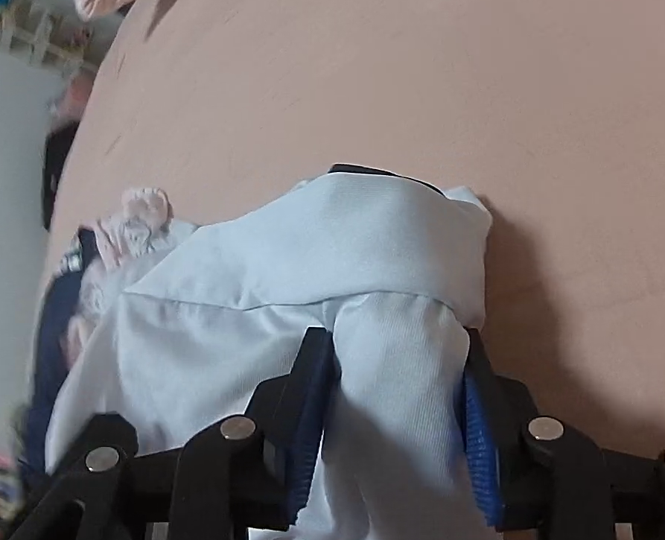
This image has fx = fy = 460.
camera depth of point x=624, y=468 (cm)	6.7
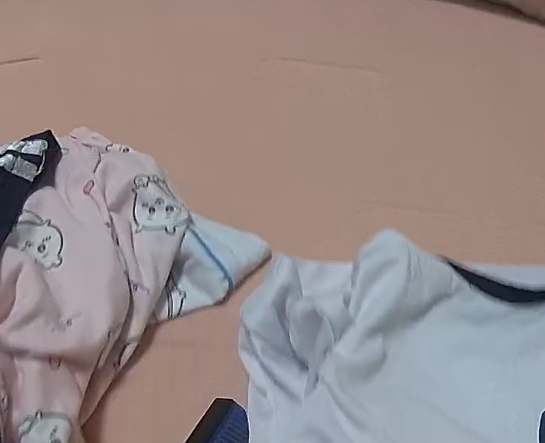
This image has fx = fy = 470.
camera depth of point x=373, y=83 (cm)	42.7
